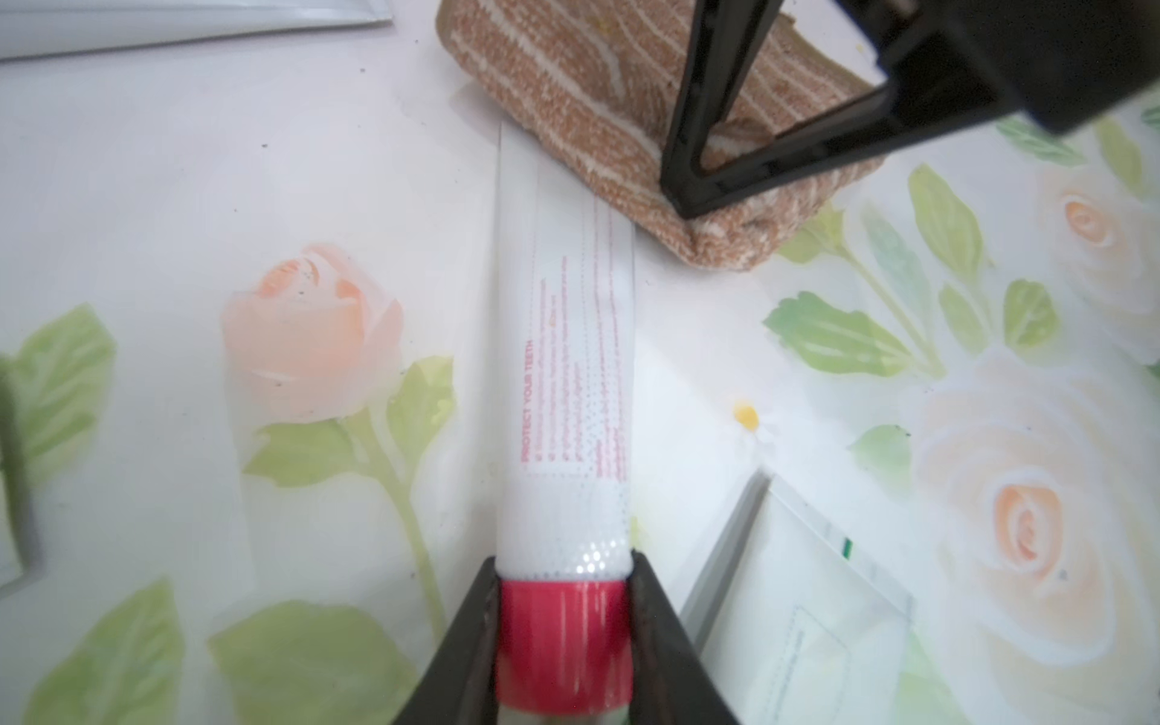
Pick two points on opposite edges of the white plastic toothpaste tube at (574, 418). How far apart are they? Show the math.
Actual span ≈ 3.2 cm
Opposite edges: (500, 418), (628, 419)
Span in the image = √((628 - 500)² + (419 - 418)²) = 128 px
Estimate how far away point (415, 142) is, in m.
0.133
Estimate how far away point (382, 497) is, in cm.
9.8
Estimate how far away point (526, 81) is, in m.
0.129
